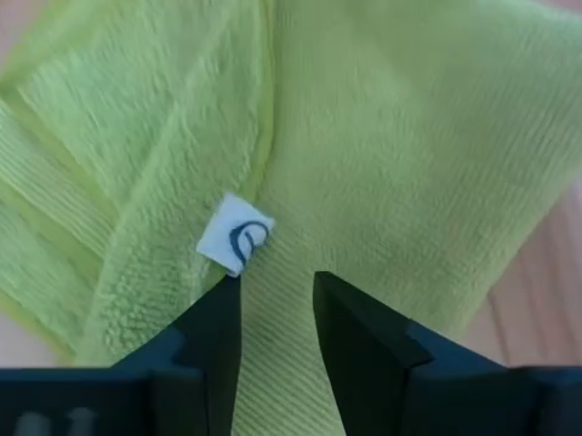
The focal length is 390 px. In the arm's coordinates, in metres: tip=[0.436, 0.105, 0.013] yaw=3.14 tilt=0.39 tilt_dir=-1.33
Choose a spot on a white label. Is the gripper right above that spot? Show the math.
White label: at (238, 237)
Spot straight below the gripper: (275, 284)
Error right in the image ≈ -0.012 m
Error up in the image ≈ 0.015 m
Image right, in the arm's axes = (cos(yaw), sin(yaw)) = (cos(3.14), sin(3.14)) = (-1.000, 0.002)
Image up, in the arm's axes = (-sin(yaw), cos(yaw)) = (-0.002, -1.000)
Move = error right · image right + error up · image up = -0.012 · (-1.000, 0.002) + 0.015 · (-0.002, -1.000) = (0.012, -0.015) m
Target = tip + move = (0.436, 0.105) + (0.012, -0.015) = (0.448, 0.090) m
Length of the move = √(0.012² + (-0.015)²) = 0.019 m
Lined up (within 0.02 m)? 0.019 < 0.02, so yes
